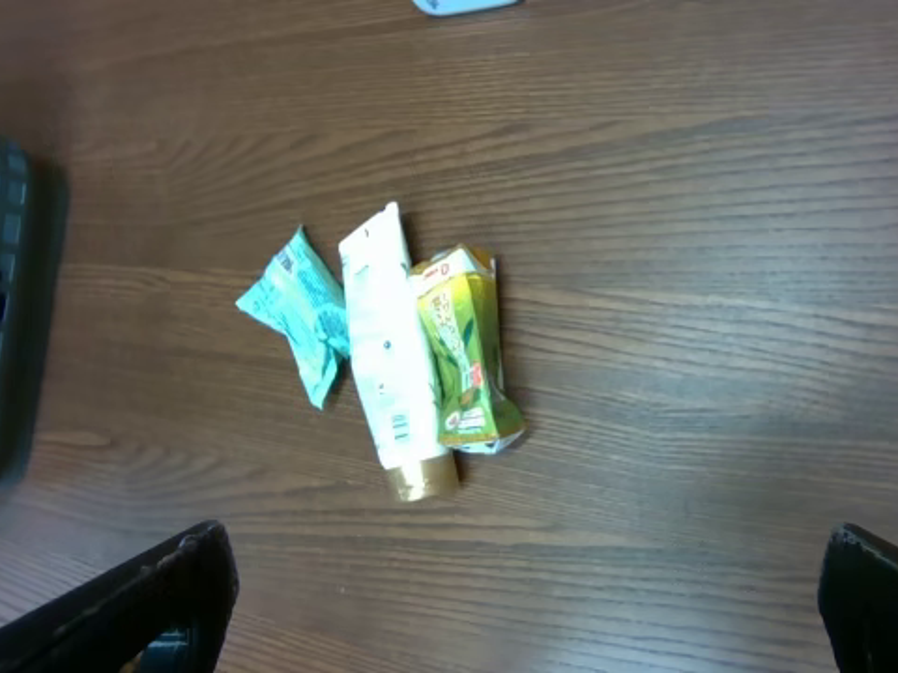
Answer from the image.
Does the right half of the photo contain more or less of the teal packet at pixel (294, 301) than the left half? less
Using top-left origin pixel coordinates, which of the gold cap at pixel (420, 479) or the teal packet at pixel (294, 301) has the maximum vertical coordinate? the gold cap
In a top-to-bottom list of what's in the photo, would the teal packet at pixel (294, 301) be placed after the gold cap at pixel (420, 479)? no
